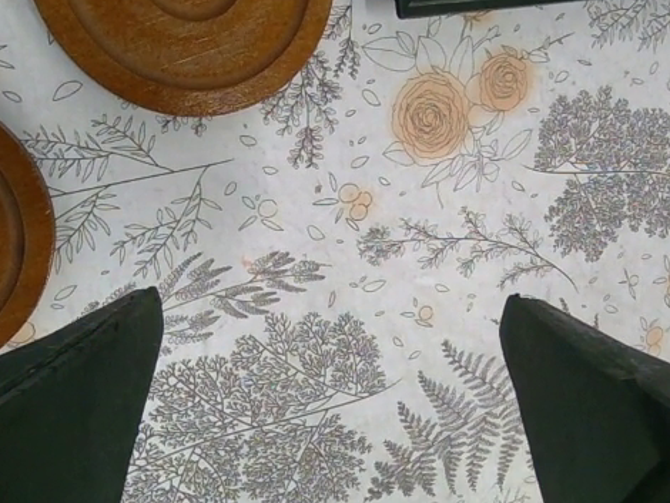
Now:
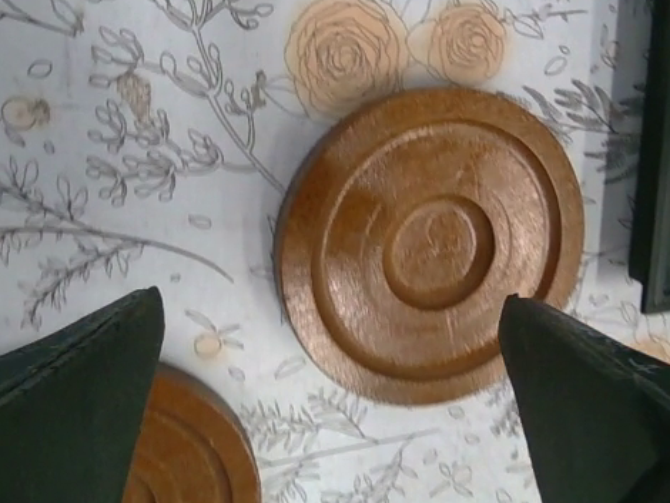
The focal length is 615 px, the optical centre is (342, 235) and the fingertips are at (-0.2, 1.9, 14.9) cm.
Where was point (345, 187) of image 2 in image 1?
out of view
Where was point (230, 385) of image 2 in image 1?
[7, 108]
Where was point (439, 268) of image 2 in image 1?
out of view
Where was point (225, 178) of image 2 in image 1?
out of view
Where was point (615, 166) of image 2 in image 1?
out of view
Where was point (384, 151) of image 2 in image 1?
out of view
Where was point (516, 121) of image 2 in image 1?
out of view
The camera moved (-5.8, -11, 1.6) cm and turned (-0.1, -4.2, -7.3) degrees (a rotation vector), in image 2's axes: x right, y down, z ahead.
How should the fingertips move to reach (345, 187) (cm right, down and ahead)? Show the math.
Same point in image 1: out of view, so can't triangulate
Depth by eye ≈ 18.7 cm
Right of the camera = (x - centre x) × depth / focal length = (345 - 342) × 18.7 / 615 = 0.1 cm
Down from the camera = (y - centre y) × depth / focal length = (187 - 235) × 18.7 / 615 = -1.5 cm
Offset = (right, down, depth) - fingertips = (0.1, -1.5, 18.7) - (-0.2, 1.9, 14.9) = (0.3, -3.4, 3.8) cm
Between the fingers? no
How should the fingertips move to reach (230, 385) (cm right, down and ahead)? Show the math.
Same point in image 1: (7, 108)
Lens distortion: small
Without the rotation = (7, 108) rotated by (0.1, 4.2, 7.3) degrees = (81, 74)
Shift in y = 74 - 385 = -311 px
Pixels from centre = 74 - 235 = -161 px
Depth = (focal length × move down - pixels from centre × move ahead) / shift = (615 × (-11) - (-161) × 1.6) / (-311) = (-6765 - (-257.6)) / (-311) = -6507.4 / (-311) = 20.9 cm
Right of the camera = (x - centre x) × depth / focal length = (230 - 342) × 20.9 / 615 = -3.8 cm
Down from the camera = (y - centre y) × depth / focal length = (385 - 235) × 20.9 / 615 = 5.1 cm
Offset = (right, down, depth) - fingertips = (-3.8, 5.1, 20.9) - (-0.2, 1.9, 14.9) = (-3.6, 3.2, 6.0) cm
Between the fingers? no
